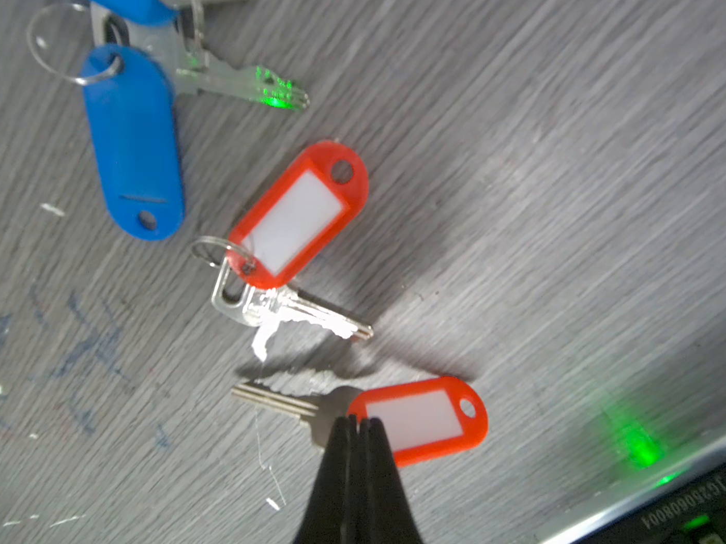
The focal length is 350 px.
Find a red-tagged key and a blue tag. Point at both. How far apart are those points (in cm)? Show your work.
Red-tagged key: pixel (316, 198), depth ≈ 9.7 cm
Blue tag: pixel (130, 101), depth ≈ 8.8 cm
Offset across the image ≈ 5.1 cm
Depth offset = 9.7 − 8.8 = 0.9 cm
Distance = √(offset across the image² + depth offset²) = √(5.1² + 0.9²) = 5.2 cm
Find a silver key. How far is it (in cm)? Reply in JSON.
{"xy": [316, 409], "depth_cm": 11.6}
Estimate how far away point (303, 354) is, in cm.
12.2
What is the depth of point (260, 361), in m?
0.123
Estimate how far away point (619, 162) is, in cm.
9.5
